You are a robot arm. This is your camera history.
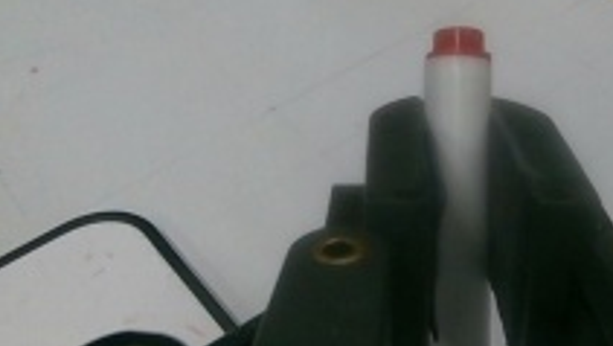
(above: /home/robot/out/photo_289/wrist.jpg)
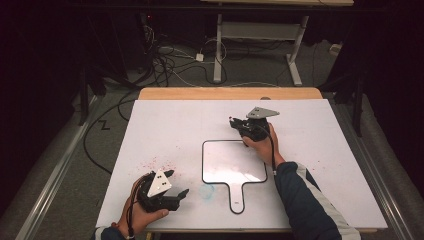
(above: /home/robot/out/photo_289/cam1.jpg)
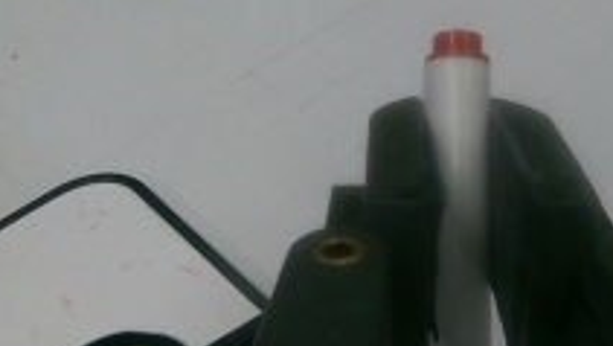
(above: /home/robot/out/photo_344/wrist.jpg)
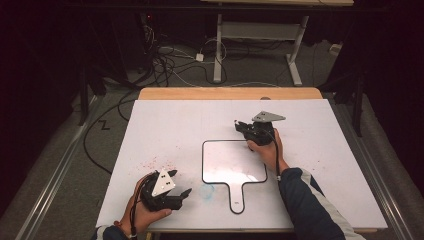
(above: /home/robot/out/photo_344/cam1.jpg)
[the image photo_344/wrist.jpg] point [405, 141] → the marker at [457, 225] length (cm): 1.5
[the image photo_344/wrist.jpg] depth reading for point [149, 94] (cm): 23.4
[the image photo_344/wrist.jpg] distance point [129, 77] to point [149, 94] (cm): 1.5
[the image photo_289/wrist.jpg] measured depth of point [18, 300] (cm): 17.7
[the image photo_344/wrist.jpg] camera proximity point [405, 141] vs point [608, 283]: point [608, 283]
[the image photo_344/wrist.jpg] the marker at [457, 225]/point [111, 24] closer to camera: marker at [457, 225]
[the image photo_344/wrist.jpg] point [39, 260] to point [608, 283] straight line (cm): 15.8
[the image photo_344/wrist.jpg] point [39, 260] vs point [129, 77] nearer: point [39, 260]
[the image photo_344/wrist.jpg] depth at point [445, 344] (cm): 9.4
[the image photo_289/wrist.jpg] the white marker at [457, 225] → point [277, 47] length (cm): 17.3
